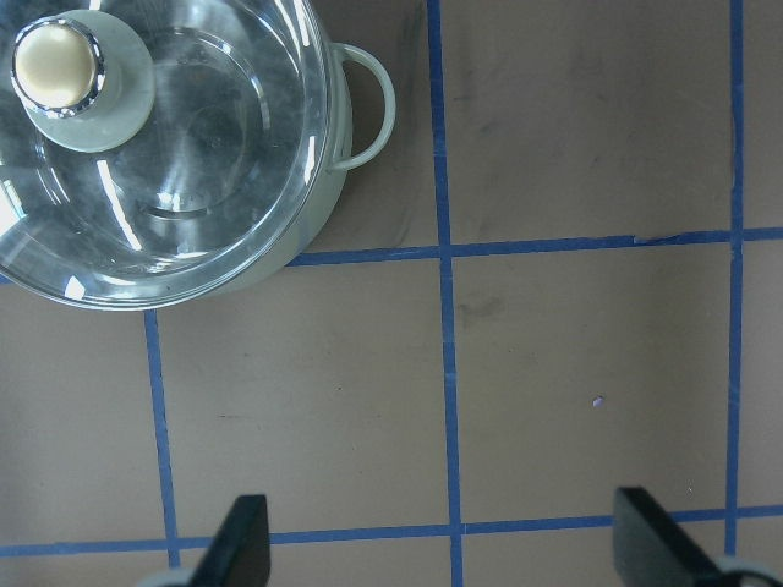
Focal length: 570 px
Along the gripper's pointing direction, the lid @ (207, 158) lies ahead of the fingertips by 23.3 cm.
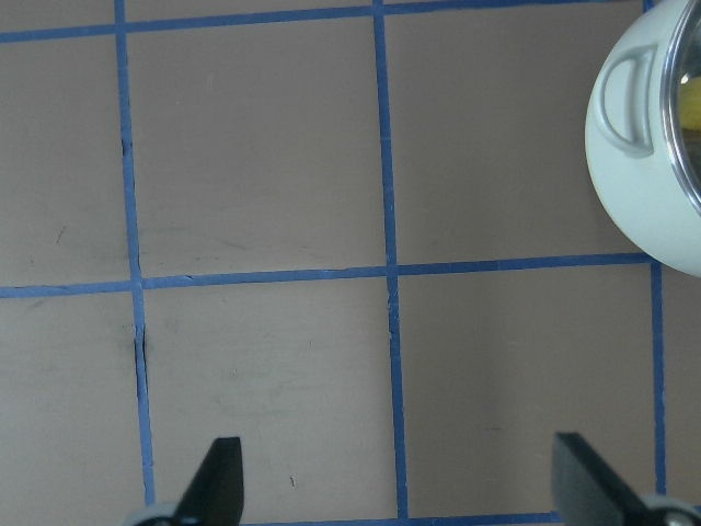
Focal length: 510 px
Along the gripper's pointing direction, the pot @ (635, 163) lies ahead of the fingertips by 21.1 cm.
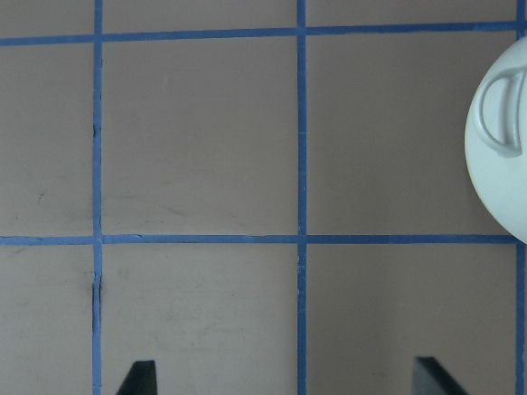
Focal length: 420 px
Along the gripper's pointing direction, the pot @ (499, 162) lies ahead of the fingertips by 22.4 cm.
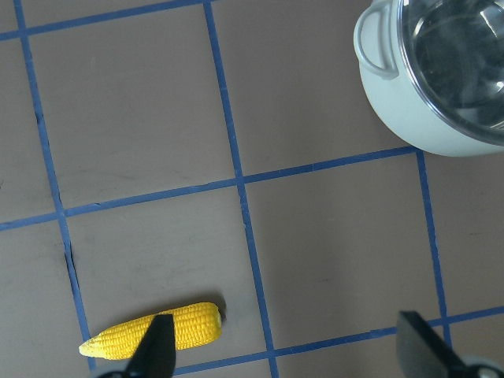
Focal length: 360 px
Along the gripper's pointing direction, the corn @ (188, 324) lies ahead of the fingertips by 26.9 cm.
